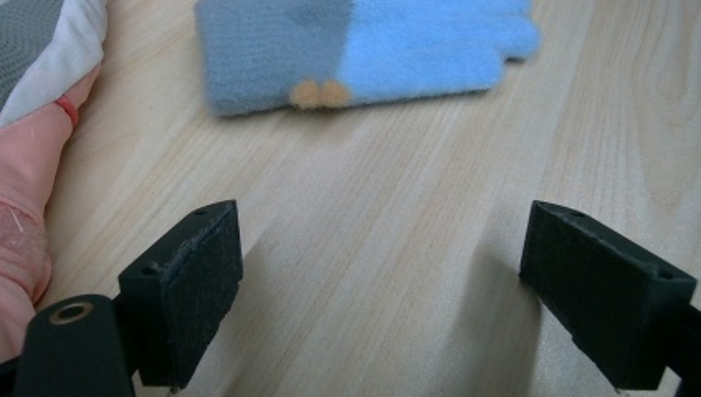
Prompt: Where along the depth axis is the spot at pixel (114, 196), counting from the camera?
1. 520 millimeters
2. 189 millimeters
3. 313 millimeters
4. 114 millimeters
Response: 4

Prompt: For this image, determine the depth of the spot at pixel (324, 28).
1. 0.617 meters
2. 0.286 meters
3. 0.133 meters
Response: 3

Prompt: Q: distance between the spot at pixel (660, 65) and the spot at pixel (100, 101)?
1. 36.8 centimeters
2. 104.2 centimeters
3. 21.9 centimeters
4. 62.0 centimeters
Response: 3

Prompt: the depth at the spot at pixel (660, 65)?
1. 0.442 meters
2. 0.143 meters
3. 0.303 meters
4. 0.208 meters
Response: 2

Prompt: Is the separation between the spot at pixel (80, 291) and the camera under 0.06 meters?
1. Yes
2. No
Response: 2

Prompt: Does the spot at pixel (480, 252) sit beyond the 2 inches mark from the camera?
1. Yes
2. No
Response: 1

